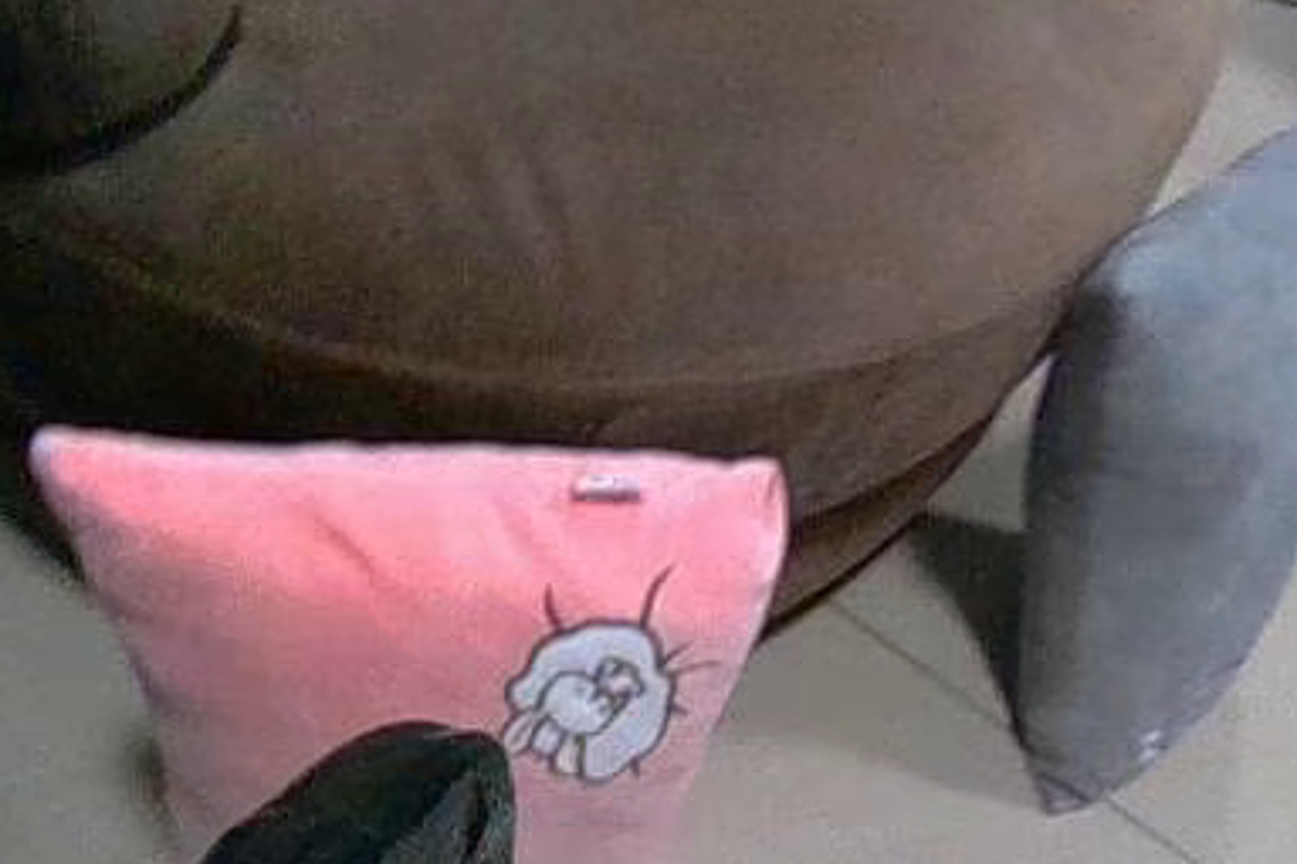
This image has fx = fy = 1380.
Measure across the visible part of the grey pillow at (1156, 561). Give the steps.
Actual size ≈ 40.2 cm
Endpoints: (1099, 793), (1260, 148)
Size in the image = √((1260 − 1099)² + (793 − 148)²) = 665 px
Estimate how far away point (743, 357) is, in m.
0.57
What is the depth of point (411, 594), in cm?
49.6
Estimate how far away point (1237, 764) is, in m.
0.95
